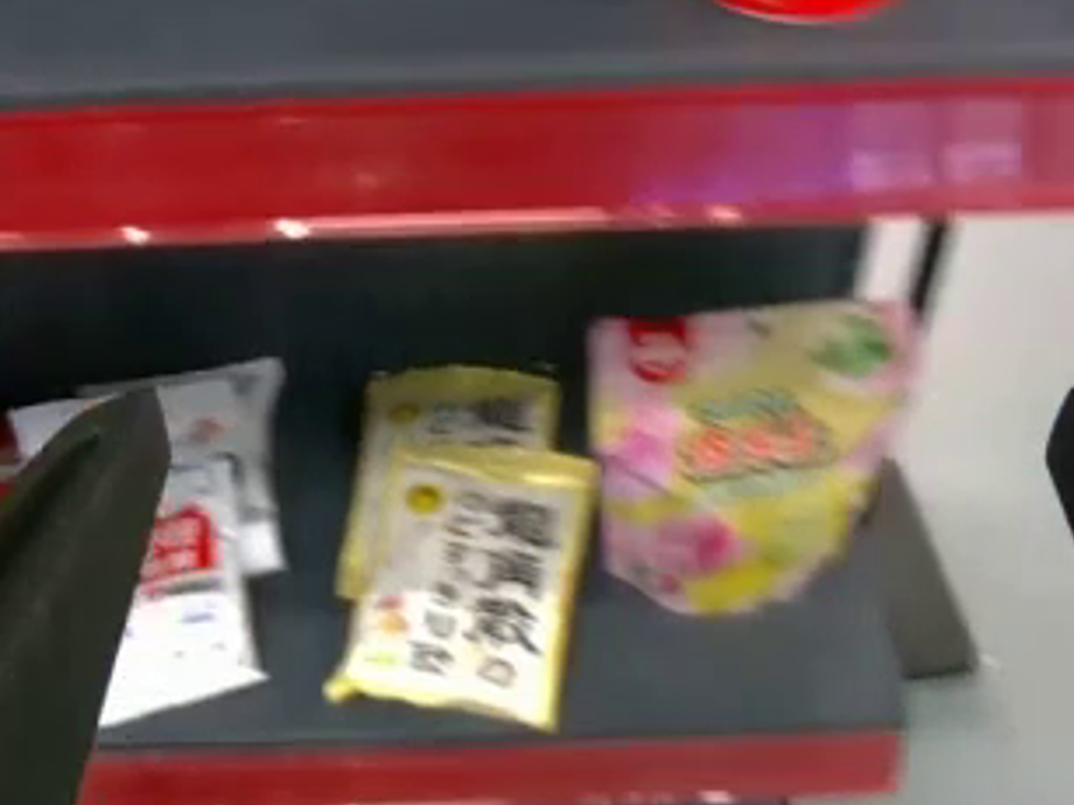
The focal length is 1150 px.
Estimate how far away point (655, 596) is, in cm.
71.9
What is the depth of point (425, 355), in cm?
84.5
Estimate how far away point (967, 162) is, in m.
0.348
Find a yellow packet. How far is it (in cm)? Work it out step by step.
Pixel: (460, 638)
Opposite edges: (379, 564), (576, 599)
Size in the image = √((576 − 379)² + (599 − 564)²) = 200 px
True size ≈ 12.3 cm
Depth = focal length × true size ÷ size in the image = 1150 × 12.3 ÷ 200 = 70.7 cm
